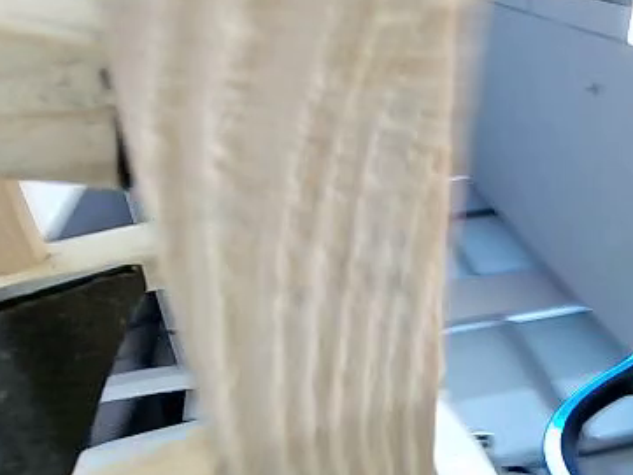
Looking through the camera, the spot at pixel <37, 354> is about 8 cm away.
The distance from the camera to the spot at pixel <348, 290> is 8 cm.
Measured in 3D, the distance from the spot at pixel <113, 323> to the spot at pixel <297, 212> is 4 cm.
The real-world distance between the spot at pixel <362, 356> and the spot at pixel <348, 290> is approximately 1 cm.
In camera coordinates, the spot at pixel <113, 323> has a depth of 9 cm.
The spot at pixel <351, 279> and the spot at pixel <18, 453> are 5 cm apart.
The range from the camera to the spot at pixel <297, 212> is 8 cm.
